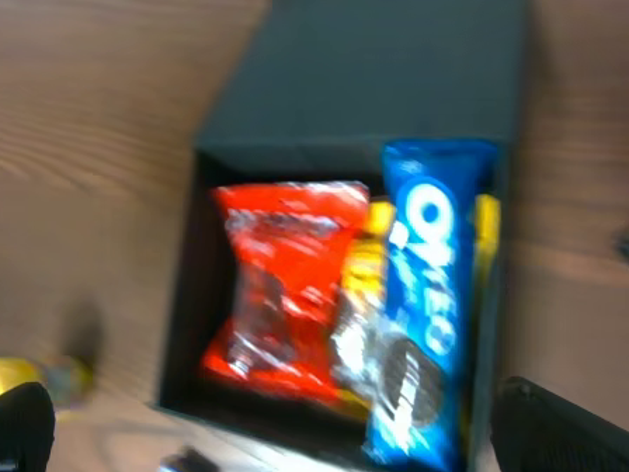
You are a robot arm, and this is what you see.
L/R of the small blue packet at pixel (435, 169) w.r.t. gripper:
Right
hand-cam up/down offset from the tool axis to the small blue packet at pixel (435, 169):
Up by 1 cm
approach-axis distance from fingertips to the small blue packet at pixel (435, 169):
16 cm
